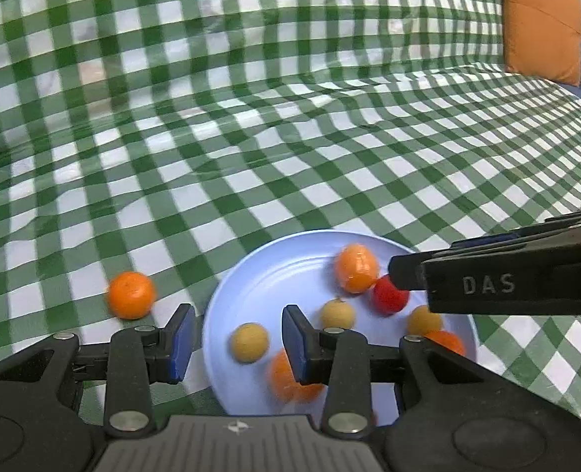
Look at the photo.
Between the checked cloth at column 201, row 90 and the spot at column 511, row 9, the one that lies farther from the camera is the spot at column 511, row 9.
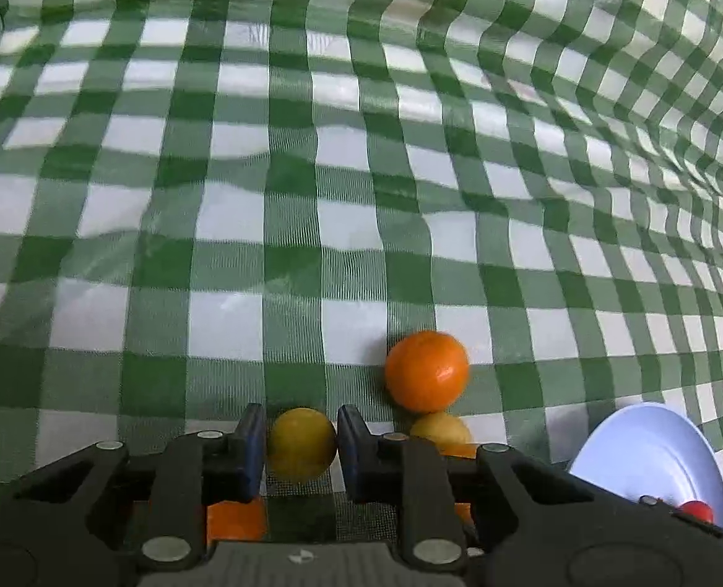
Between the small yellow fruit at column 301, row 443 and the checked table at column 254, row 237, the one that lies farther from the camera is the checked table.
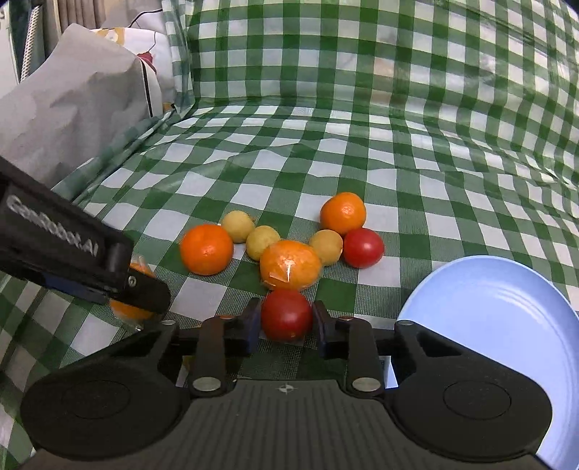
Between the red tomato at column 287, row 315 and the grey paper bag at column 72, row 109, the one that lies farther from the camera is the grey paper bag.
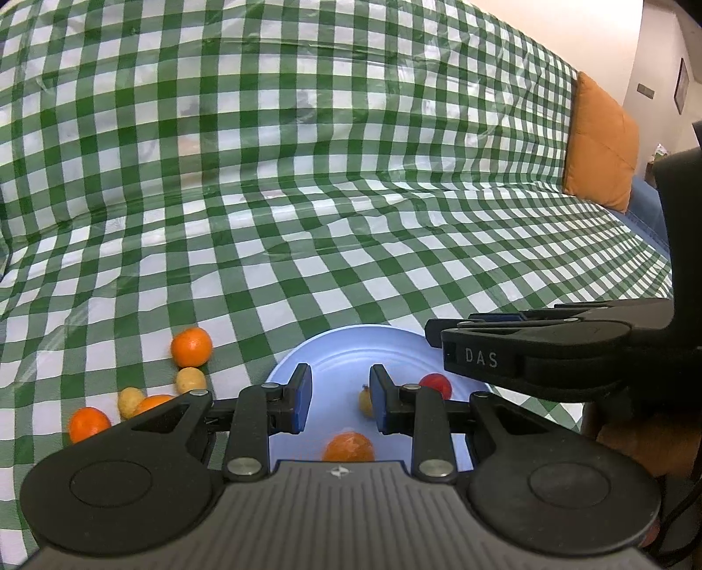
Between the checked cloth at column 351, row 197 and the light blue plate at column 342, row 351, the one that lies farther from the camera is the checked cloth.
